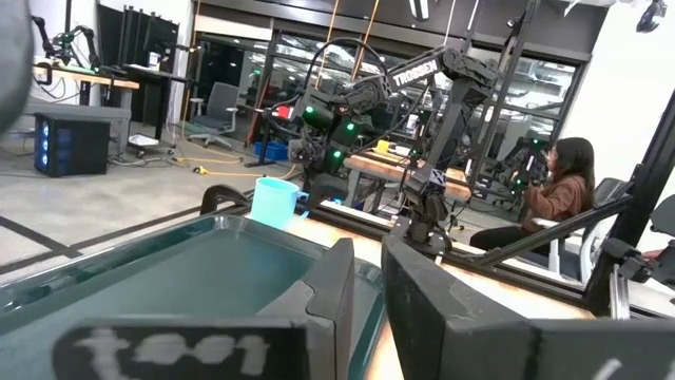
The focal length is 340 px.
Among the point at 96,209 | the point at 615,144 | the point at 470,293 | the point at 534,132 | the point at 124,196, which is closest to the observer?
the point at 470,293

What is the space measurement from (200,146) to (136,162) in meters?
1.422

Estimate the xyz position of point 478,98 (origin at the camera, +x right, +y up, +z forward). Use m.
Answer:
(0.278, 0.190, 0.683)

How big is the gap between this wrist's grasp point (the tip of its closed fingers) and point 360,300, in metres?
0.417

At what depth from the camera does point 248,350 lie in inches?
1.37

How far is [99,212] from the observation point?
2.388 metres

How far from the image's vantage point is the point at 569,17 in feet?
12.068

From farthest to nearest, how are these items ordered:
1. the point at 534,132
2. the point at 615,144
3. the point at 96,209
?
the point at 534,132, the point at 615,144, the point at 96,209

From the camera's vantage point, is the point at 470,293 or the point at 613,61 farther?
the point at 613,61

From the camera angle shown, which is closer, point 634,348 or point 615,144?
point 634,348

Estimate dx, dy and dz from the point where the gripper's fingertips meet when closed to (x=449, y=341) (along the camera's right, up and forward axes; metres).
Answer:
(0.008, -0.006, -0.052)

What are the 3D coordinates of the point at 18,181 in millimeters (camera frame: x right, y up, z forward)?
(-2427, 93, 2549)

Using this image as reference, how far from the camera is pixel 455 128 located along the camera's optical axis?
0.696 metres

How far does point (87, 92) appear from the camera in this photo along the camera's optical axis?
3.434 metres

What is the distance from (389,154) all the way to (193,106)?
3.643 m

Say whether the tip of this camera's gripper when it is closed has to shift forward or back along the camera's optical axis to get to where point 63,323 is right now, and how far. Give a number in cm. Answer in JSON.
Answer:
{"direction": "forward", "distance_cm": 21.4}

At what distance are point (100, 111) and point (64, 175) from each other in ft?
2.247

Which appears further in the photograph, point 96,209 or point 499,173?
point 499,173

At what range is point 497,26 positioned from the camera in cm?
369.4

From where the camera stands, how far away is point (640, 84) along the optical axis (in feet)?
10.264

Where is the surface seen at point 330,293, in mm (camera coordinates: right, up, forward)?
(-2, -20, 68)

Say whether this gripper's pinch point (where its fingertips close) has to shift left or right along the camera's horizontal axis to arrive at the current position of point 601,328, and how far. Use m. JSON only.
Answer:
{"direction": "right", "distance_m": 0.017}

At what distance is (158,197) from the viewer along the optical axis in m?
2.913

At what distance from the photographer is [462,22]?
3.842m

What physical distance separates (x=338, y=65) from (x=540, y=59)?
2.356 m

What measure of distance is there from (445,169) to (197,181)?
11.086 ft

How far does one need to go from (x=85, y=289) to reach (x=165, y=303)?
0.085 meters
